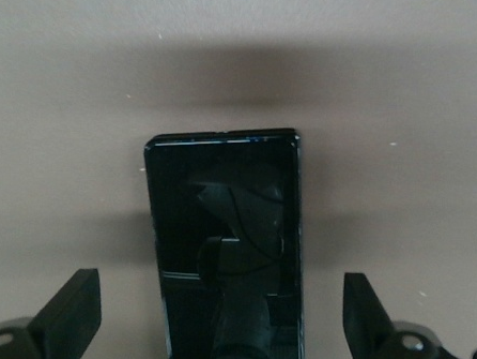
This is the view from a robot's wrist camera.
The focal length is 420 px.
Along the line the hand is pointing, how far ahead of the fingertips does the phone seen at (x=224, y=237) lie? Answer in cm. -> Roughly 3.4 centimetres.
